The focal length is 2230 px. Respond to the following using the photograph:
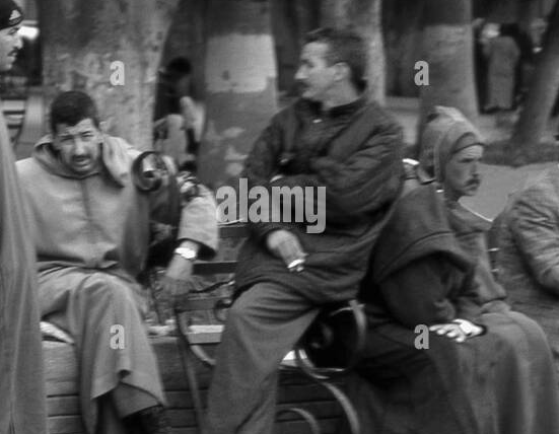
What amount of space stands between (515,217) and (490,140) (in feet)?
65.1

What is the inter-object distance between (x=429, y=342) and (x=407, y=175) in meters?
0.71

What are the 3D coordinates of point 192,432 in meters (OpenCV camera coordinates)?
(-0.34, 0.85, 8.77)

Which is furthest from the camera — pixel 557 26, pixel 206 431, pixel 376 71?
pixel 557 26

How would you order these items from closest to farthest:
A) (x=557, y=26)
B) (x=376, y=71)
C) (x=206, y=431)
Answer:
(x=206, y=431), (x=376, y=71), (x=557, y=26)

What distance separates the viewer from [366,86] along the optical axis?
8.55m

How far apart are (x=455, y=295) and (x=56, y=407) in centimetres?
166

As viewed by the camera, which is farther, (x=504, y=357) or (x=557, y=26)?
(x=557, y=26)

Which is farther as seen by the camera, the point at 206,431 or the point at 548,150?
the point at 548,150

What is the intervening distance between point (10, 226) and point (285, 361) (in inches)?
63.6

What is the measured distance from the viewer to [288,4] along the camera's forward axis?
116 ft

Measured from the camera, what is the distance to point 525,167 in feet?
79.3

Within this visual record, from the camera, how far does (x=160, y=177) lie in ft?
28.8

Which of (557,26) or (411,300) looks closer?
(411,300)

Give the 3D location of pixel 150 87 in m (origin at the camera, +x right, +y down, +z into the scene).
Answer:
(-0.86, -0.86, 14.83)

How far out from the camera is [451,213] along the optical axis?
892 cm

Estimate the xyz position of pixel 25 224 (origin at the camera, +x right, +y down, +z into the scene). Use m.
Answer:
(-0.88, 0.03, 7.76)

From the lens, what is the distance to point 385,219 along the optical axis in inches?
330

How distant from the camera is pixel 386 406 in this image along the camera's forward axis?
8499 mm

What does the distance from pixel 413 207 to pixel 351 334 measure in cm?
53

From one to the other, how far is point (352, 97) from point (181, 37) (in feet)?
96.3

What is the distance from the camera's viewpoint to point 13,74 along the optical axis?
3174 cm

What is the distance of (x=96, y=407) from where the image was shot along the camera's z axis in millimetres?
8237
